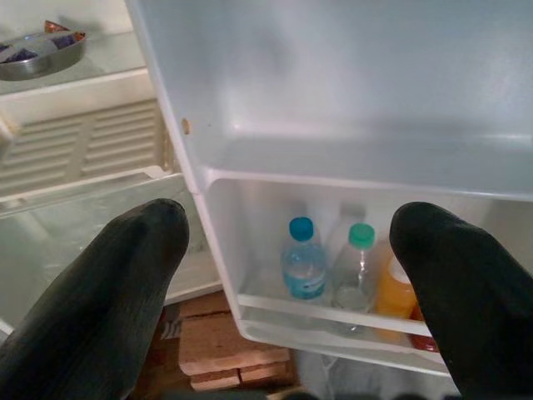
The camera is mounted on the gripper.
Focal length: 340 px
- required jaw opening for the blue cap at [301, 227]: 1.2 inches
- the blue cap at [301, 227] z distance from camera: 16.4 inches
